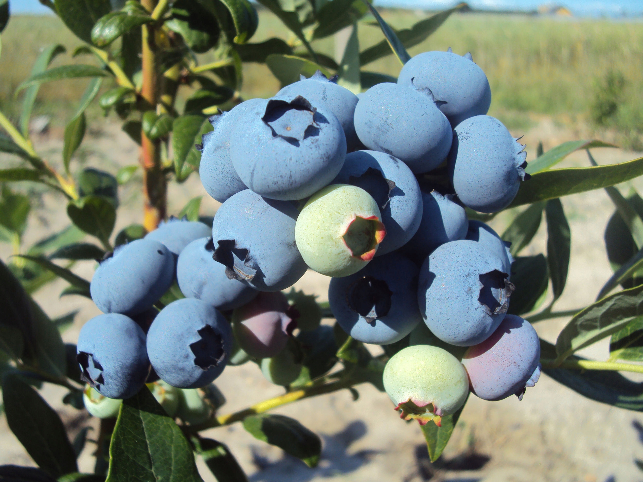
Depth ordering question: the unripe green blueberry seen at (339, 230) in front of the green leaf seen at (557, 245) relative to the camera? Yes
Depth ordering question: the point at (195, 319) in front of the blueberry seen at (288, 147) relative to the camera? No
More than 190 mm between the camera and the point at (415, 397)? No
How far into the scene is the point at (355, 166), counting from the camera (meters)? 0.106 m
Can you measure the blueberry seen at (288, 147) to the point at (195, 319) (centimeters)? 4.3 cm
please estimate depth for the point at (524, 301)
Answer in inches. 6.6 in
